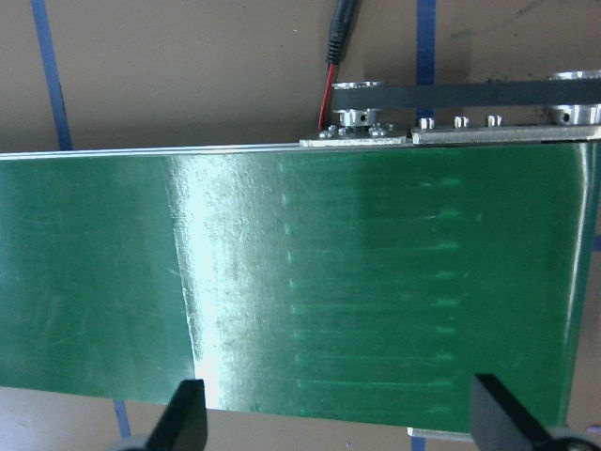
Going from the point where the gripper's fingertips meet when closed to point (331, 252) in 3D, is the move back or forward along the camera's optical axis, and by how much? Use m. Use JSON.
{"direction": "forward", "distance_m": 0.054}

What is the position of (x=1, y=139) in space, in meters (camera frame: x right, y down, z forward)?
(-0.221, -0.060, 0.313)

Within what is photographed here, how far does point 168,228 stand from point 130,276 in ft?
0.130

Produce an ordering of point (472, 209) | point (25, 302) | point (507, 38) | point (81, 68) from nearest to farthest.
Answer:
point (472, 209) < point (507, 38) < point (25, 302) < point (81, 68)

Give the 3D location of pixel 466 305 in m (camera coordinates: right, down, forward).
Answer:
(0.077, 0.040, 0.208)

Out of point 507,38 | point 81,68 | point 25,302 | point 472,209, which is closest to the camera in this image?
point 472,209

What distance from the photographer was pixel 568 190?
0.185 m

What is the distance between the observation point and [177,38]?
0.878ft

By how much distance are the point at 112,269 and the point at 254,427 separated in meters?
0.186

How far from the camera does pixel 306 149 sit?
7.93 inches

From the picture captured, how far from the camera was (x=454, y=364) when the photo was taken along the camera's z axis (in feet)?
0.714

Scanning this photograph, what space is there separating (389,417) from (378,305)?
0.217ft

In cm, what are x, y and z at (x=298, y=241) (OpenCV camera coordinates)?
(-0.4, 0.9, 21.5)

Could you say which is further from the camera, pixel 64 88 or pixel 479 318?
pixel 64 88

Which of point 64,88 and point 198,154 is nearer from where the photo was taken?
point 198,154

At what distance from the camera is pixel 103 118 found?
0.293 metres

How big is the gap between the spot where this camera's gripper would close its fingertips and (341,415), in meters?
0.092

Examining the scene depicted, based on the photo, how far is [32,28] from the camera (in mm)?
284

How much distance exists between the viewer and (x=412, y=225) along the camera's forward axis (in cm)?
20.2

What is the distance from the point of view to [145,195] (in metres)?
0.225

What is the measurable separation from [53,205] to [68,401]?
0.228m

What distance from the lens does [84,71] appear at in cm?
28.6

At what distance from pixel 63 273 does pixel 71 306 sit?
0.021 metres

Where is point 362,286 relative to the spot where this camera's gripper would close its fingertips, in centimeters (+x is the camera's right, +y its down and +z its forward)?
(1.7, -2.9, 5.5)

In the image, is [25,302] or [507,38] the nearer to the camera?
[507,38]

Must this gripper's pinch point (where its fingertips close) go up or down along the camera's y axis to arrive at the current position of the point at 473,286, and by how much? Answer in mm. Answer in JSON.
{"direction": "up", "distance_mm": 30}

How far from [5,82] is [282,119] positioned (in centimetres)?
20.0
